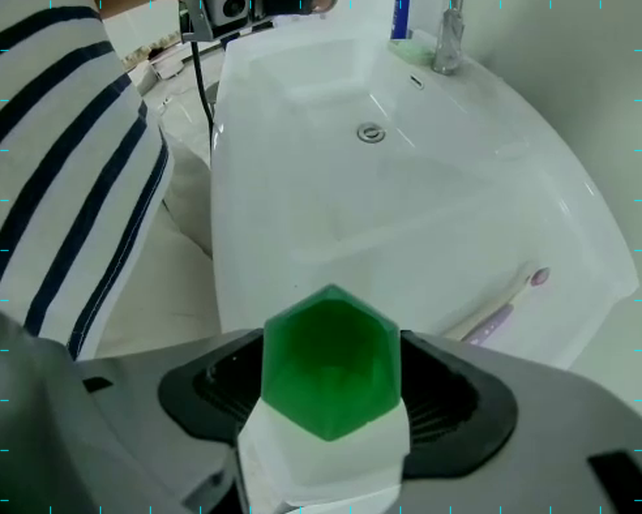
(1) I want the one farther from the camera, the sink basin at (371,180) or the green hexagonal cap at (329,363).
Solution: The sink basin.
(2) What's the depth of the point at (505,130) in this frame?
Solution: Approximately 20.2 cm.
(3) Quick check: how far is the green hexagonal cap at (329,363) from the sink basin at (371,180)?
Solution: Approximately 35.7 cm.
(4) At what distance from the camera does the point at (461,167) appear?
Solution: Approximately 27.9 cm.
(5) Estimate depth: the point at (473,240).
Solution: Approximately 20.3 cm.
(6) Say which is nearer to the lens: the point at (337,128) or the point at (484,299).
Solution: The point at (484,299).
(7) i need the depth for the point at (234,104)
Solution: Approximately 27.8 cm.
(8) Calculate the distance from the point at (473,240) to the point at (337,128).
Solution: Approximately 39.5 cm.
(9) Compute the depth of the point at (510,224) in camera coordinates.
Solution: Approximately 19.4 cm.
